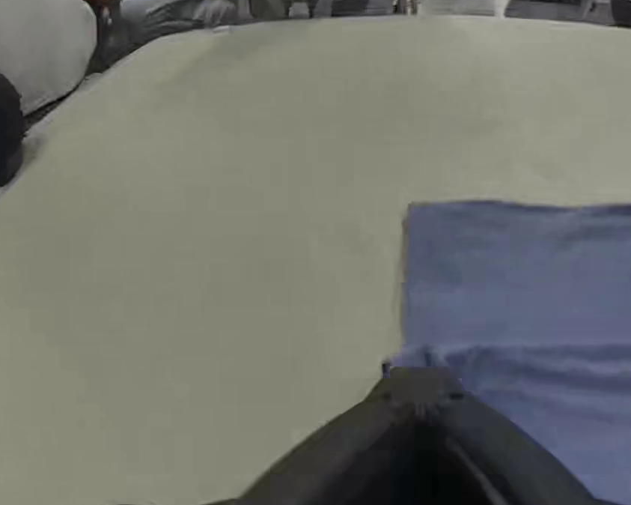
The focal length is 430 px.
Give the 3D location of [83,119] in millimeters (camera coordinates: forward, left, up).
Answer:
(708, 443, 224)

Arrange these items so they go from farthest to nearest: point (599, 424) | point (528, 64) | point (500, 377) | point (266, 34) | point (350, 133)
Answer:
point (266, 34) > point (528, 64) > point (350, 133) > point (500, 377) > point (599, 424)

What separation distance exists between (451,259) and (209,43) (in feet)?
2.888

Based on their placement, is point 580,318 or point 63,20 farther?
point 63,20

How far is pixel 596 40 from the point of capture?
2.158ft

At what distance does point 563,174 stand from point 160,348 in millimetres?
390

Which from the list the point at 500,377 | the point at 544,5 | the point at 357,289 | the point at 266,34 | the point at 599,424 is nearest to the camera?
the point at 599,424

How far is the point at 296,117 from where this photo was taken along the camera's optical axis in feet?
1.789

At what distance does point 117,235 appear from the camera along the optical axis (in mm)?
419

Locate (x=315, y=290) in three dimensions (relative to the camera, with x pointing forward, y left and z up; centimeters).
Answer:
(32.1, 0.0, -2.8)

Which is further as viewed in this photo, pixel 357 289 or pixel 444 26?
pixel 444 26

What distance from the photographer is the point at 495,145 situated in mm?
419

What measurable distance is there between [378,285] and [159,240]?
0.716 feet

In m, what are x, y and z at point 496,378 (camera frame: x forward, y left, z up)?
(0.238, -0.106, -0.080)

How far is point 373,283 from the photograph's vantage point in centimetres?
31.5

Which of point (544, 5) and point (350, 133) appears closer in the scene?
point (350, 133)

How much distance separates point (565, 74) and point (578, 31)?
0.306 meters

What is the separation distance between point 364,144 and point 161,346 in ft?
0.985

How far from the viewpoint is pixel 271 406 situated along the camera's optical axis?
26.0cm

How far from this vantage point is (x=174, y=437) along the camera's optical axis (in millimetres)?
255

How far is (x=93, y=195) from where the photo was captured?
1.604ft

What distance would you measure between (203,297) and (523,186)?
301 mm

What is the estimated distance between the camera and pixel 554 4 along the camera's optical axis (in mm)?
2657
